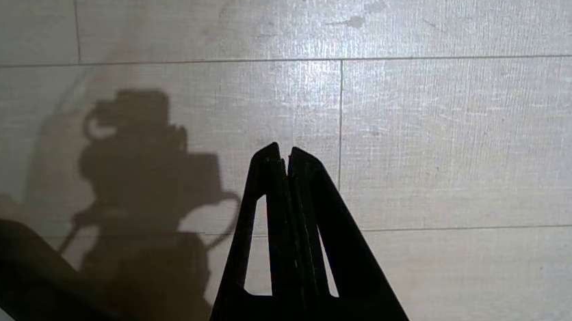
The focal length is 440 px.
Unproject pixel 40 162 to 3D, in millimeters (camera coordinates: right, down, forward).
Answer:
(-278, 1, 475)

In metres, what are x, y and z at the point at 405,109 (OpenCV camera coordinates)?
(0.131, -0.057, 0.505)

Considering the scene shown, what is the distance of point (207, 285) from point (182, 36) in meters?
0.288

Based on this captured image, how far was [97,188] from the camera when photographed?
48.7cm

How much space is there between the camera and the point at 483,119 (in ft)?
1.691

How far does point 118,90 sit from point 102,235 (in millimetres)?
169

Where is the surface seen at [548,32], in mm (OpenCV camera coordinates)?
(283, -139, 503)

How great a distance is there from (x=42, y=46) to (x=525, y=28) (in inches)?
20.53

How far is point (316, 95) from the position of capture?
493mm

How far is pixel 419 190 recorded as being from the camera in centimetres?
52.4

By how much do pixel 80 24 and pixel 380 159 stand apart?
35.9 centimetres

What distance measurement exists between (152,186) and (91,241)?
0.328ft

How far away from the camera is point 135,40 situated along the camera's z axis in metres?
0.463

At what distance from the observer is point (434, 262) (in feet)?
1.779

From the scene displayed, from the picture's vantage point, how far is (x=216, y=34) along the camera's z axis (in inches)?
18.53

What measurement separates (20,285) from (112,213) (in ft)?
0.481

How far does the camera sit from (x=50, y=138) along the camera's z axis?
18.60 inches

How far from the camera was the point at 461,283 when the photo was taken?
21.67 inches
